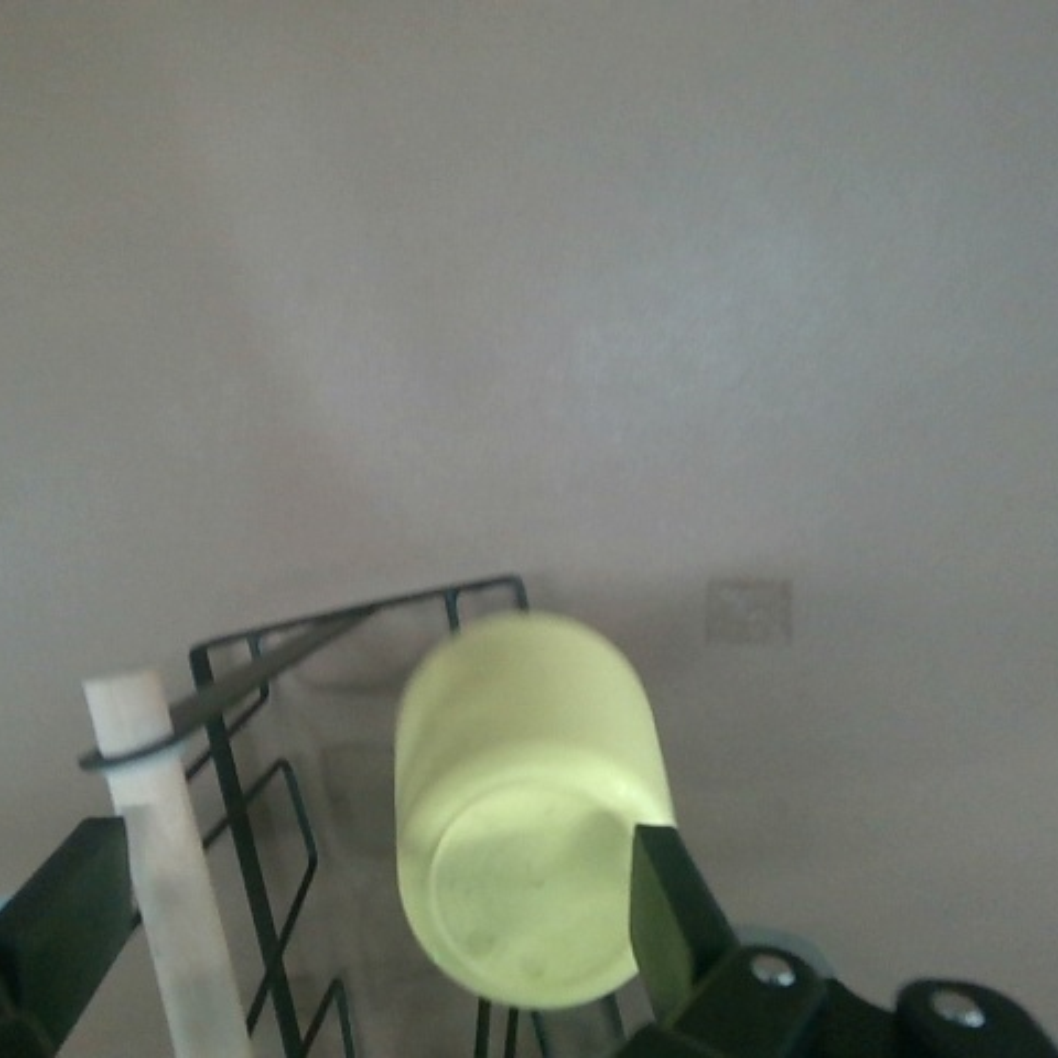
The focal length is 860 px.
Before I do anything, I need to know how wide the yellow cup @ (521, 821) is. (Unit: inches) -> It measures about 2.2 in.
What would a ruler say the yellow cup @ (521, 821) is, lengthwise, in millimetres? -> 94 mm.
